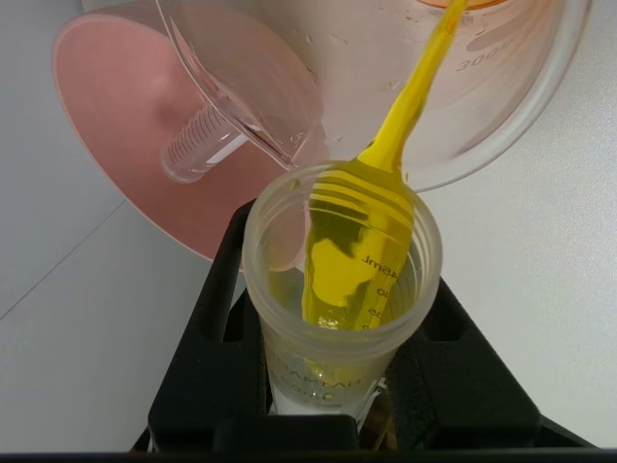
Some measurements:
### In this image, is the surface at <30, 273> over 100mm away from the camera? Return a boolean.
True

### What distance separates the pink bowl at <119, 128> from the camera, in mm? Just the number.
239

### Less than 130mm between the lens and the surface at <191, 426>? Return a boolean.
True

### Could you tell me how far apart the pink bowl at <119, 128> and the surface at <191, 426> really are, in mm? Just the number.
220

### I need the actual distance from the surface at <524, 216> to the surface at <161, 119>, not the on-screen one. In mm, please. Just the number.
214

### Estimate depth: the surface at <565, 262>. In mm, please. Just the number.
228

